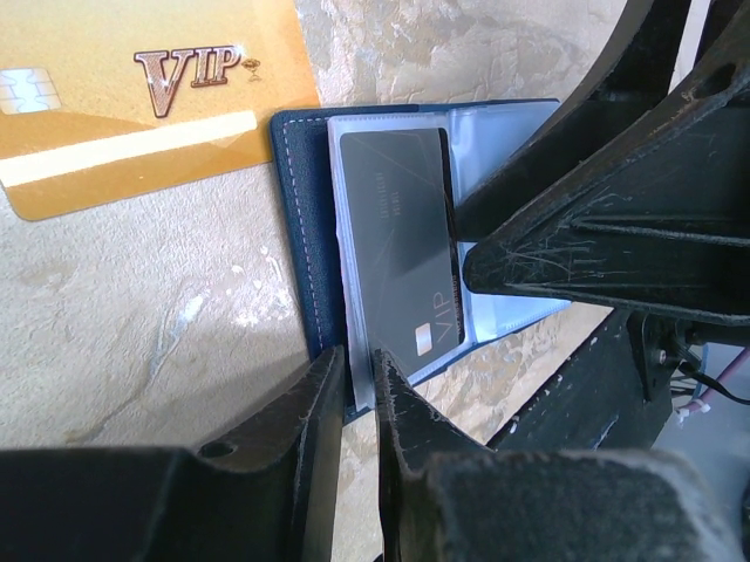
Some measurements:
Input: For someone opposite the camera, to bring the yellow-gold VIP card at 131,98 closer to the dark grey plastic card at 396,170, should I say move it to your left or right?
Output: left
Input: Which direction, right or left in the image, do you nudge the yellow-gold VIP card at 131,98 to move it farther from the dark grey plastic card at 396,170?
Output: left
